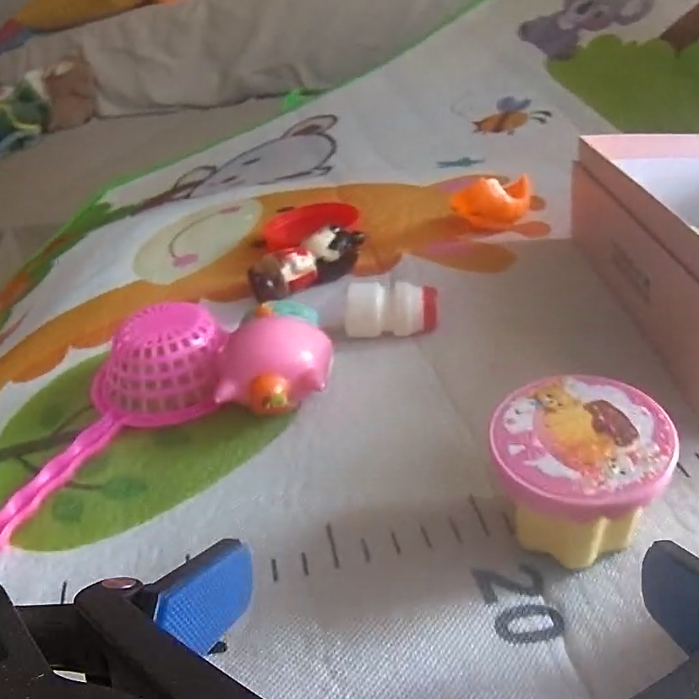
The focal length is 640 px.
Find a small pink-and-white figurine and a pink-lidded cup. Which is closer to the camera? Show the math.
Small pink-and-white figurine: at (275, 358), depth ≈ 24.5 cm
Pink-lidded cup: at (585, 450), depth ≈ 17.5 cm
Depths: 17.5 < 24.5
Closer: pink-lidded cup
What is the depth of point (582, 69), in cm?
58.9
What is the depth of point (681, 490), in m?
0.215
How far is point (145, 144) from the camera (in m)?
1.062
